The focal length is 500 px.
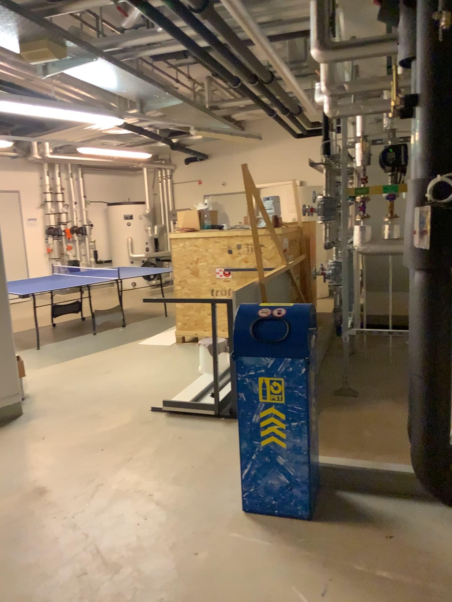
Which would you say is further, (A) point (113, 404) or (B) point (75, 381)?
(B) point (75, 381)

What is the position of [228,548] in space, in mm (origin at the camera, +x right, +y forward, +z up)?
(16, 2328, -1187)

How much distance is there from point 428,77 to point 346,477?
2.09 m

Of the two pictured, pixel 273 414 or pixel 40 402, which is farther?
pixel 40 402

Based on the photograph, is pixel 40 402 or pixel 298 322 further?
pixel 40 402

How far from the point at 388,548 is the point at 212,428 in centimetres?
165

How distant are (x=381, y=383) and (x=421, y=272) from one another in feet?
8.01

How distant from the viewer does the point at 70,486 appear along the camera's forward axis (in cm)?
290

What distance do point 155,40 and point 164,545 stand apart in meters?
3.81

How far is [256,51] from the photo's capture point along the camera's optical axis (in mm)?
3811

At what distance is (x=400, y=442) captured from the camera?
3232 mm

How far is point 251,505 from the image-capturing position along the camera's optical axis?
2.59 meters

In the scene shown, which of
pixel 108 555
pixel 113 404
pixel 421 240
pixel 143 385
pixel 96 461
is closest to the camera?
pixel 421 240

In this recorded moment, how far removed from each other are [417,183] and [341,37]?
1881mm

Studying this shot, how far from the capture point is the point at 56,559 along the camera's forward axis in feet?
7.55

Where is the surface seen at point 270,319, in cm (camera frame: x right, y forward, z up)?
(23, 245, -13)

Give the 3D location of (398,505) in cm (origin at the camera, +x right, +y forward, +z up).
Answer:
(89, 257, -109)

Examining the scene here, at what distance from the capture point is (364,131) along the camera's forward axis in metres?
3.59

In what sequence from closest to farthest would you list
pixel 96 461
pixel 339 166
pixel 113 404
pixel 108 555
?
pixel 108 555 < pixel 96 461 < pixel 339 166 < pixel 113 404

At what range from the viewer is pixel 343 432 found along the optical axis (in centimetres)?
344

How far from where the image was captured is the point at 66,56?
398cm

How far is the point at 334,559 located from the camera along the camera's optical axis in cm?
222

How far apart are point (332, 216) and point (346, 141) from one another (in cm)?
61
